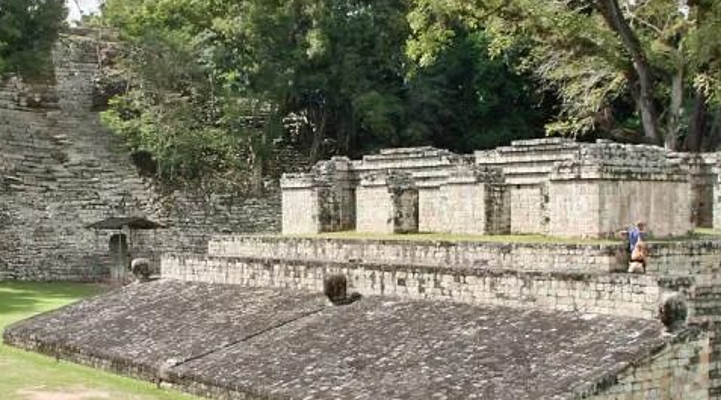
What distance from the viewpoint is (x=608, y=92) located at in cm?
2914

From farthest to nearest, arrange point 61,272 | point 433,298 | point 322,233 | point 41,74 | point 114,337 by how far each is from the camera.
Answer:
point 41,74 → point 61,272 → point 322,233 → point 114,337 → point 433,298

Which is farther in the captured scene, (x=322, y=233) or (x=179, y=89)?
(x=179, y=89)

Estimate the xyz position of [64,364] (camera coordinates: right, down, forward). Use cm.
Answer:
(-484, 269, 1723)

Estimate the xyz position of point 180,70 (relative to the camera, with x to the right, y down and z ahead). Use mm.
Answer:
(-5426, -3906, 32194)

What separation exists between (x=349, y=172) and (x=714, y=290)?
30.7 feet

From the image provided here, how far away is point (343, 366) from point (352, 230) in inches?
337

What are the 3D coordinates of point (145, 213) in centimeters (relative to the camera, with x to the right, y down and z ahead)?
(-646, 41, 3193)

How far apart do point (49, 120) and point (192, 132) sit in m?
6.36

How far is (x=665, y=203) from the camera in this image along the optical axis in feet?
53.8

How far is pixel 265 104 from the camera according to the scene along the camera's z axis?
108ft

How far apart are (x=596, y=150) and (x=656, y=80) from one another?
820 cm

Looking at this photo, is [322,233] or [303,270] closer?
[303,270]

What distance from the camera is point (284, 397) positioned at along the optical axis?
12.6 metres

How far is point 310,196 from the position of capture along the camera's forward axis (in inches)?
854

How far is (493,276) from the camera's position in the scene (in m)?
13.8

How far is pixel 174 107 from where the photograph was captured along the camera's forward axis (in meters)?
32.2

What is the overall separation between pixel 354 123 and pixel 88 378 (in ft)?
67.8

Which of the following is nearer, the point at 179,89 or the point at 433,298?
the point at 433,298

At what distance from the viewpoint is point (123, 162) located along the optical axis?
33.8m

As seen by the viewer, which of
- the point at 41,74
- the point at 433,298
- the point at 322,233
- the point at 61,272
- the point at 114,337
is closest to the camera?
the point at 433,298

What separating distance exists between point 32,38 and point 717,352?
26.1 meters

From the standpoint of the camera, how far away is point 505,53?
34.5m
